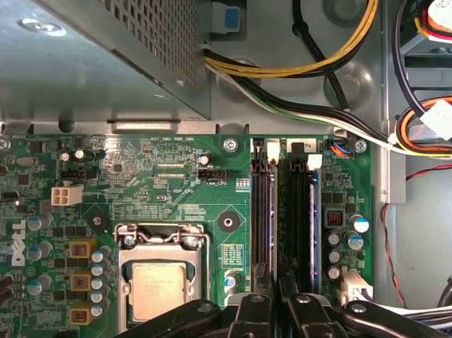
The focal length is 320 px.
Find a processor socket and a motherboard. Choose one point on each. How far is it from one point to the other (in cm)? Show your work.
Processor socket: pixel (160, 285), depth: about 17.3 cm
Motherboard: pixel (160, 171), depth: about 18.0 cm
Difference in the image plane: about 6.2 cm
Depth difference = 18.0 - 17.3 = 0.7 cm
Distance = sqrt(difference in the image plane^2 + depth difference^2) = sqrt(6.2^2 + 0.7^2) = 6.2 cm
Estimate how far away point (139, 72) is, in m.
0.081
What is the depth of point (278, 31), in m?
0.191
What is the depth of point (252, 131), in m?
0.189
